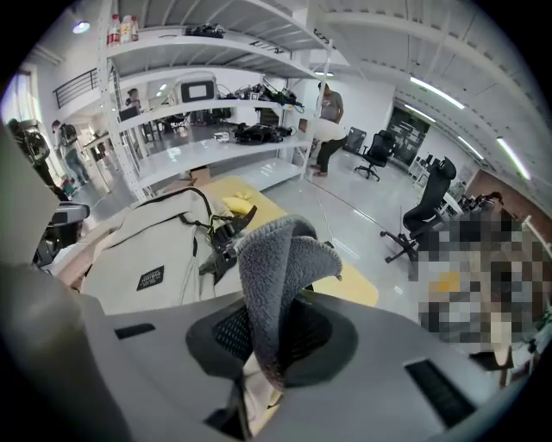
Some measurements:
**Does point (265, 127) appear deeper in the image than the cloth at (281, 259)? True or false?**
true

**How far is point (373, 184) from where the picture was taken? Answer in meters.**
~2.442 meters

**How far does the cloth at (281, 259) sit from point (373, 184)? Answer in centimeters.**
~336.9 centimeters

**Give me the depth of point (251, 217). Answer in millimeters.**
~272 millimeters

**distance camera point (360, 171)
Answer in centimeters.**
~281.1 centimeters

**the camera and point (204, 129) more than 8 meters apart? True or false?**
false

